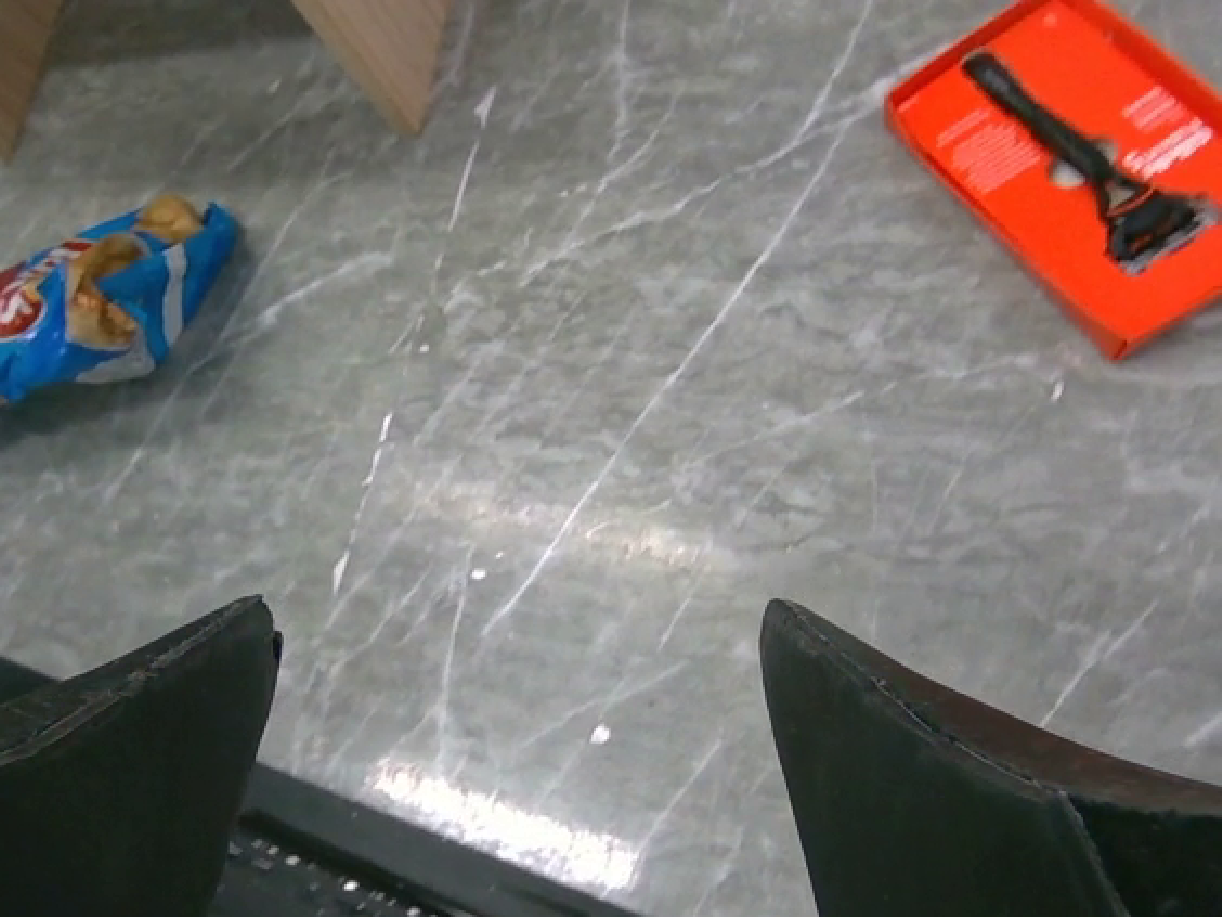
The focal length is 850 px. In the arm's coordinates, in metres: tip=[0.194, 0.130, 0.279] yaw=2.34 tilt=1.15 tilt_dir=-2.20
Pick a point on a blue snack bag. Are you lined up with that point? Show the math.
Blue snack bag: pixel (98, 308)
Spot straight below the gripper: (746, 692)
Offset right in the picture ≈ -0.319 m
Offset up in the picture ≈ 0.201 m
Picture right, in the arm's axes = (cos(yaw), sin(yaw)) = (cos(2.34), sin(2.34)) = (-0.696, 0.718)
Picture up, in the arm's axes = (-sin(yaw), cos(yaw)) = (-0.718, -0.696)
Move = offset right * picture right + offset up * picture up = -0.319 * (-0.696, 0.718) + 0.201 * (-0.718, -0.696) = (0.078, -0.369) m
New position = tip + move = (0.194, 0.130) + (0.078, -0.369) = (0.272, -0.239) m
Distance to move = sqrt(0.078^2 + (-0.369)^2) = 0.377 m
Lined up (within 0.02 m)? 0.377 >= 0.02, so no
